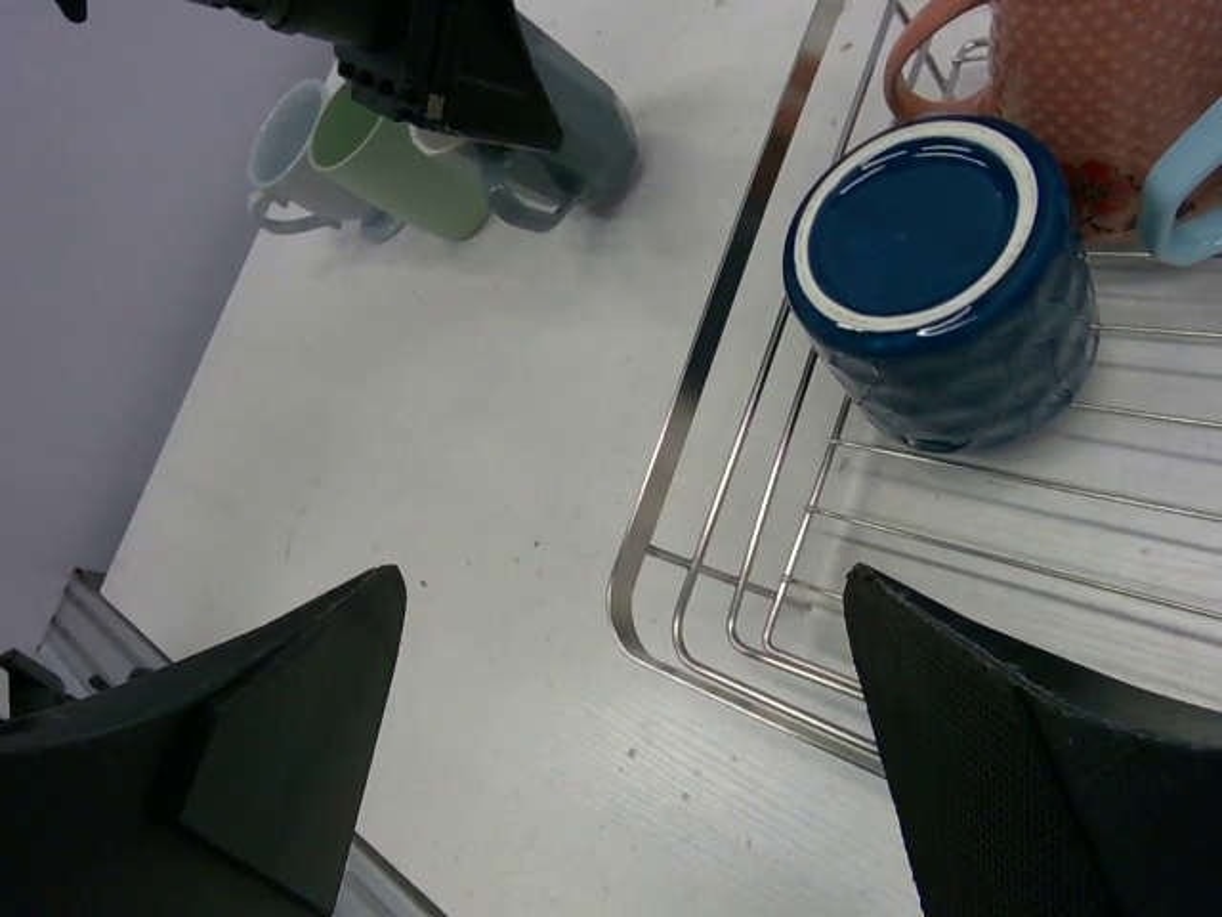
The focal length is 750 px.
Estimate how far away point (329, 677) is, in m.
0.110
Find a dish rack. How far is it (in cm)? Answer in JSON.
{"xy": [1075, 539], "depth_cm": 27.0}
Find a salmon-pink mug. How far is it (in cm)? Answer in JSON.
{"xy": [1104, 77], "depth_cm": 21.0}
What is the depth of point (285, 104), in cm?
53.8
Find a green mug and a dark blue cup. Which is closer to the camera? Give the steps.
Green mug: at (363, 151), depth ≈ 44.0 cm
Dark blue cup: at (940, 287), depth ≈ 21.0 cm
Depths: 21.0 < 44.0
Closer: dark blue cup
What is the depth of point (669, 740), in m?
0.335
